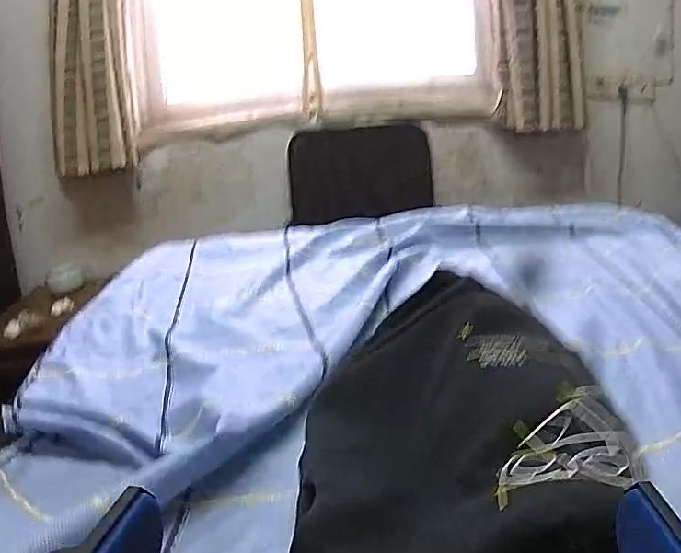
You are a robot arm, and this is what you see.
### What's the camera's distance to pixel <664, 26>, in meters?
1.46 metres or so.

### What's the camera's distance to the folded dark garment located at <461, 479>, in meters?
0.23 metres or so.

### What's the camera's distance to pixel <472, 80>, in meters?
1.60 metres or so.

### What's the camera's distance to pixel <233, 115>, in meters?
1.64 metres or so.

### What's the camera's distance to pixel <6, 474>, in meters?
0.39 metres or so.

